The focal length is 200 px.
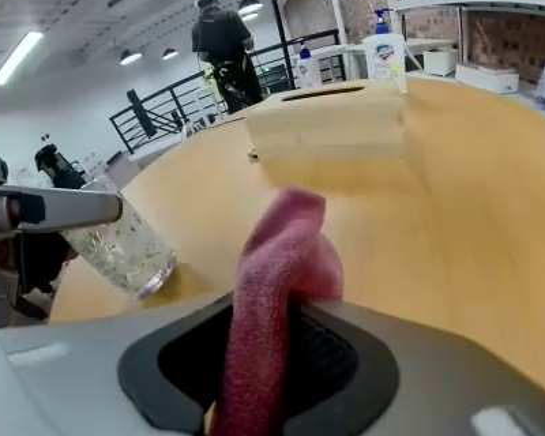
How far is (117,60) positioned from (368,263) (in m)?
6.043

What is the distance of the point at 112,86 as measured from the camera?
3423 millimetres

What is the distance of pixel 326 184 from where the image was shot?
24.0 cm

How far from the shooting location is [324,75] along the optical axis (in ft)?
8.902

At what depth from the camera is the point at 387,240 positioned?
16.7cm

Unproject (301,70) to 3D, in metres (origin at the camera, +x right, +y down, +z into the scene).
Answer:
(0.081, -0.393, 0.468)

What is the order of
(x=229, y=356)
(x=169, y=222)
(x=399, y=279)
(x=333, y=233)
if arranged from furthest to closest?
(x=169, y=222) → (x=333, y=233) → (x=399, y=279) → (x=229, y=356)

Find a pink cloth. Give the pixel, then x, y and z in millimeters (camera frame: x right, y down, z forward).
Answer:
(266, 297), at (-3, 35, 88)

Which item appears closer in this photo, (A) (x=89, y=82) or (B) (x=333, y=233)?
(B) (x=333, y=233)

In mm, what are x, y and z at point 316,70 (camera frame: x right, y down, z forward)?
(122, -392, 465)

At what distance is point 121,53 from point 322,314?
6.109m

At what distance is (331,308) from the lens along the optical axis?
86mm

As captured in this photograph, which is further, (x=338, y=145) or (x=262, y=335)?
(x=338, y=145)

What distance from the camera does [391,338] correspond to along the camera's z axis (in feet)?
0.208

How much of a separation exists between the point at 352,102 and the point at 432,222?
0.178 meters

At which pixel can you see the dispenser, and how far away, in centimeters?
(384,57), 34.4 centimeters

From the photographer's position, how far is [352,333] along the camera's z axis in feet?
0.225

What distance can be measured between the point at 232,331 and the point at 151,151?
4.059 meters

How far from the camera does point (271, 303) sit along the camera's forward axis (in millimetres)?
88
